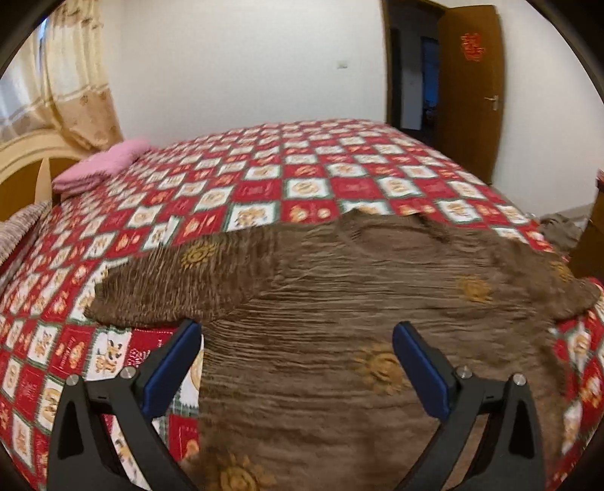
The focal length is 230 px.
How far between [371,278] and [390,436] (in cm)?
17.1

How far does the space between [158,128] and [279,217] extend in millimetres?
2100

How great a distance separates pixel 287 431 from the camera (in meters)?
0.142

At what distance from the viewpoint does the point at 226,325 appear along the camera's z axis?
21.9cm

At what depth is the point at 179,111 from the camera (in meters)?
1.591

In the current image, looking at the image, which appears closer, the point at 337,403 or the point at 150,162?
the point at 337,403

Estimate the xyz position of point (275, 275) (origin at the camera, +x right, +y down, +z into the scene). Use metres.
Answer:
(-0.022, 0.021, 0.264)

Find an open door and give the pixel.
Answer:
(468, 87)

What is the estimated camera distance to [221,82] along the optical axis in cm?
151.8

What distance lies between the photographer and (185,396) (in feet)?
0.543

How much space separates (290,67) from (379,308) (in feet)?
7.081

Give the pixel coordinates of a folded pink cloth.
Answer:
(102, 170)

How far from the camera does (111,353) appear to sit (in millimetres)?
195

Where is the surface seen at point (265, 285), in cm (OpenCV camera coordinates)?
(-3.3, 3.1, 25.6)

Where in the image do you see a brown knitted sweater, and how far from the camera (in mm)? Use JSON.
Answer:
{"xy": [359, 295], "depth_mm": 240}

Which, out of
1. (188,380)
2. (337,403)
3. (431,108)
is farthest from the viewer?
(431,108)

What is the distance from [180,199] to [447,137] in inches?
109.63

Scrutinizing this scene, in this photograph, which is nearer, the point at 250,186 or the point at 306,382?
the point at 306,382

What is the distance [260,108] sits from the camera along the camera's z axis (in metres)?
1.737

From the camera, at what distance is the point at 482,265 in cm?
23.7
